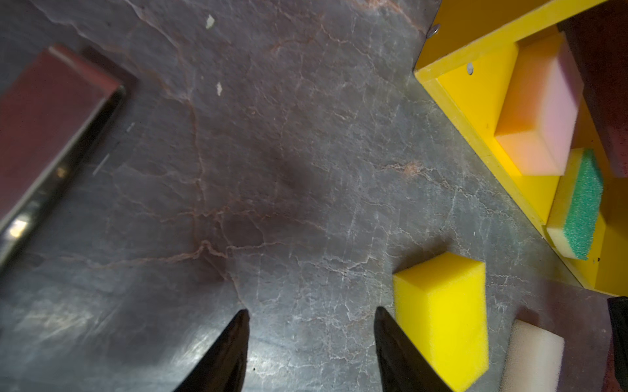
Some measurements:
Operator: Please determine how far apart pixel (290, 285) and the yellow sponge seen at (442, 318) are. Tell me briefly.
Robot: ~10.5 centimetres
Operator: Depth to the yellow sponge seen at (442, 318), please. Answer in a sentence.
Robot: I'd estimate 14.8 centimetres.
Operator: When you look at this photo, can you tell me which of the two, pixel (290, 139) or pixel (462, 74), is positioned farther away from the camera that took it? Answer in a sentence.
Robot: Pixel (462, 74) is the more distant one.
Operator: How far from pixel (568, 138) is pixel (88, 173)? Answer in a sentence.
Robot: The distance is about 35.7 centimetres.
